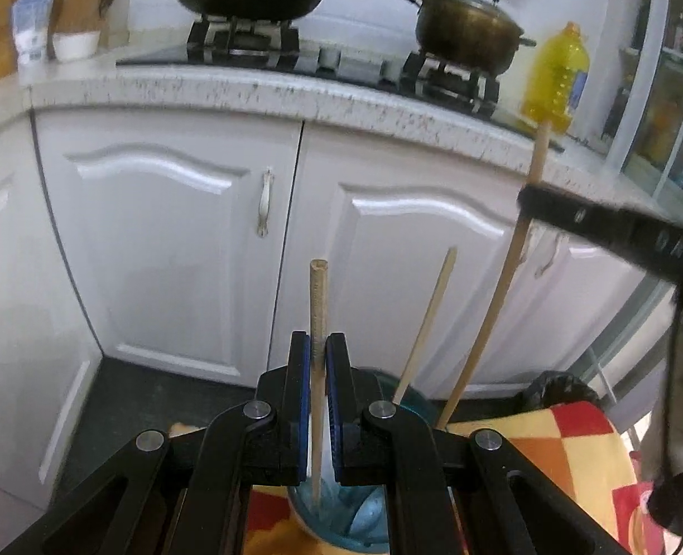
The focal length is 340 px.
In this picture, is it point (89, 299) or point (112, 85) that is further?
point (89, 299)

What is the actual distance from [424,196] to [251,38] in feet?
1.508

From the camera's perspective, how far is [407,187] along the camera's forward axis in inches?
18.88

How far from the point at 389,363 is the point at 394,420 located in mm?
719

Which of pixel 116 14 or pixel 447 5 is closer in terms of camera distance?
pixel 447 5

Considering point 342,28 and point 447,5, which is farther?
point 342,28

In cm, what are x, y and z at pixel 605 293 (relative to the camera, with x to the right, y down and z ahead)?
(65.1, 4.6, 66.4)

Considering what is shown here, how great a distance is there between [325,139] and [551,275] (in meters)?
0.518

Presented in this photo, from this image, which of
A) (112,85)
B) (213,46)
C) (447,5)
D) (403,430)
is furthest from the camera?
(213,46)

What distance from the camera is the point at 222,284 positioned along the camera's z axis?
588mm

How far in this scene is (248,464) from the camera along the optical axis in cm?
6.7

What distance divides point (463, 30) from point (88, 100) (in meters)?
0.649

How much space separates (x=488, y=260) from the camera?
0.576 metres

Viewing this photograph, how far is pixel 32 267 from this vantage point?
0.428 m

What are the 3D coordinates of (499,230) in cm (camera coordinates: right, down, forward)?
(26.9, -7.7, 53.7)

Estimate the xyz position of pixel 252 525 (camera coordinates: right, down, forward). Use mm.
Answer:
(-73, 222, 240)

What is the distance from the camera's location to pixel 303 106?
0.372 m

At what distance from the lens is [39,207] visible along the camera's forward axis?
420mm

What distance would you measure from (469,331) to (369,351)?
22.2 cm

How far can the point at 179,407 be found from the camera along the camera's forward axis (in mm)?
765

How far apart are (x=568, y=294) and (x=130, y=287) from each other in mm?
928

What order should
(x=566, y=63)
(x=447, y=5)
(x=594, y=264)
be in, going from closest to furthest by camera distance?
1. (x=447, y=5)
2. (x=594, y=264)
3. (x=566, y=63)

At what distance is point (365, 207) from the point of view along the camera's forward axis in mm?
500
